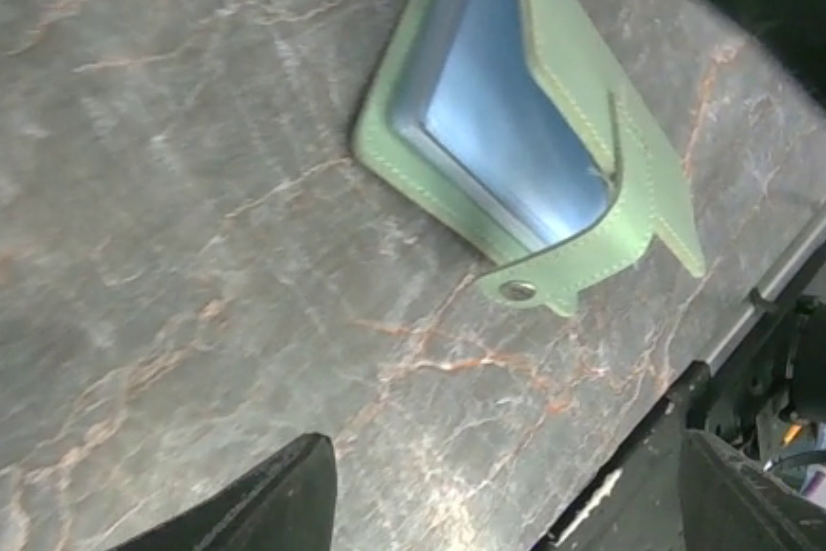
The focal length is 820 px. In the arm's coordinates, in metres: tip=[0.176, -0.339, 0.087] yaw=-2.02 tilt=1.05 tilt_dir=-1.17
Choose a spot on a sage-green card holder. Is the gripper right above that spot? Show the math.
Sage-green card holder: at (510, 213)
Spot straight below the gripper: (262, 390)
Error right in the picture: about 0.072 m
Error up in the picture: about 0.042 m
Picture right, in the arm's axes = (cos(yaw), sin(yaw)) = (cos(-2.02), sin(-2.02)) = (-0.434, -0.901)
Picture up, in the arm's axes = (-sin(yaw), cos(yaw)) = (0.901, -0.434)
Move = error right * picture right + error up * picture up = 0.072 * (-0.434, -0.901) + 0.042 * (0.901, -0.434) = (0.007, -0.083) m
Target = tip + move = (0.176, -0.339) + (0.007, -0.083) = (0.183, -0.422) m
Length of the move = sqrt(0.007^2 + (-0.083)^2) = 0.083 m
Lined up (within 0.02 m)? 0.083 >= 0.02, so no
